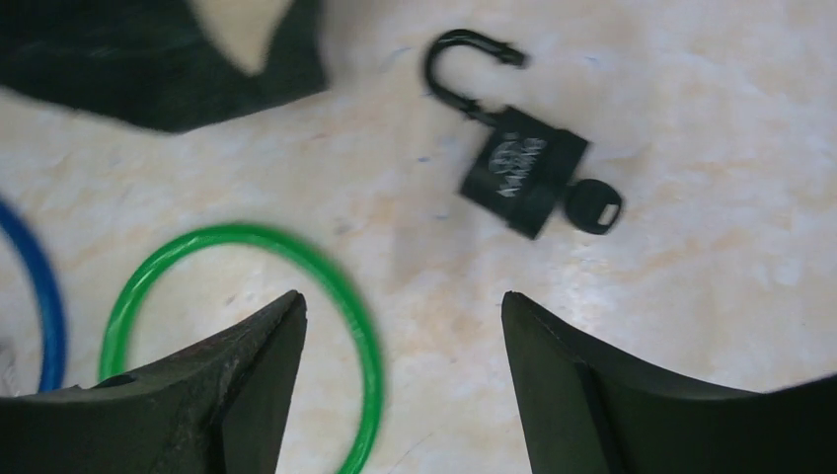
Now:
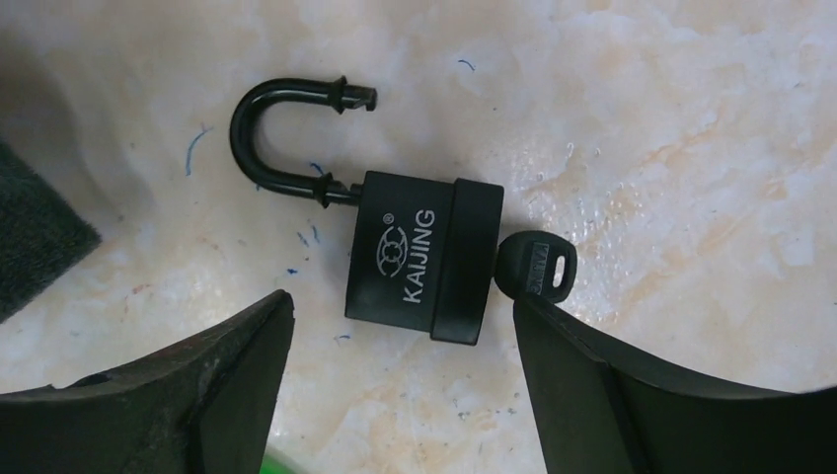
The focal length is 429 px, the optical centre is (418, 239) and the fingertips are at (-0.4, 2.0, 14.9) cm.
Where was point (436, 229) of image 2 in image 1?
[541, 153]
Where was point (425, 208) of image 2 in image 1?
[539, 138]
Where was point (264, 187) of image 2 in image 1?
[430, 95]
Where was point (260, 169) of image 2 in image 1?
[431, 83]
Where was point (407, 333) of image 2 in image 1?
[487, 227]
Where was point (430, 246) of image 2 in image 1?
[534, 161]
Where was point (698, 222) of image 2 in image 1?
[718, 225]
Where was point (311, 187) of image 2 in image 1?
[462, 104]
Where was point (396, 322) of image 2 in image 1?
[486, 208]
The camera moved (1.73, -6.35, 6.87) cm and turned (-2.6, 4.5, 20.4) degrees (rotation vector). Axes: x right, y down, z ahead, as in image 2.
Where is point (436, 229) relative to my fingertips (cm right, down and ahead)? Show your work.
In image 1: (541, 153)
Lens distortion: small
With the camera's turn undone = (541, 153) rotated by (2.6, -4.5, -20.4) degrees = (467, 103)
Disparity in y = 103 - 229 = -126 px
Pixels from centre = 103 - 239 = -136 px
Depth = (focal length · move down - pixels from centre · move ahead) / disparity = (429 · (-6.35) - (-136) · 6.87) / (-126) = (-2724.15 - (-934.32)) / (-126) = -1789.83 / (-126) = 14.2 cm
Right of the camera = (x - centre x) · depth / focal length = (436 - 418) · 14.2 / 429 = 0.6 cm
Down from the camera = (y - centre y) · depth / focal length = (229 - 239) · 14.2 / 429 = -0.3 cm
Offset = (right, down, depth) - fingertips = (0.6, -0.3, 14.2) - (-0.4, 2.0, 14.9) = (1.0, -2.3, -0.7) cm
Between the fingers? no
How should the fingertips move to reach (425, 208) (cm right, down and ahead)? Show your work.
In image 1: (539, 138)
Lens distortion: small
With the camera's turn undone = (539, 138) rotated by (2.6, -4.5, -20.4) degrees = (460, 89)
Disparity in y = 89 - 208 = -119 px
Pixels from centre = 89 - 239 = -150 px
Depth = (focal length · move down - pixels from centre · move ahead) / disparity = (429 · (-6.35) - (-150) · 6.87) / (-119) = (-2724.15 - (-1030.5)) / (-119) = -1693.65 / (-119) = 14.2 cm
Right of the camera = (x - centre x) · depth / focal length = (425 - 418) · 14.2 / 429 = 0.2 cm
Down from the camera = (y - centre y) · depth / focal length = (208 - 239) · 14.2 / 429 = -1.0 cm
Offset = (right, down, depth) - fingertips = (0.2, -1.0, 14.2) - (-0.4, 2.0, 14.9) = (0.6, -3.0, -0.7) cm
Between the fingers? no
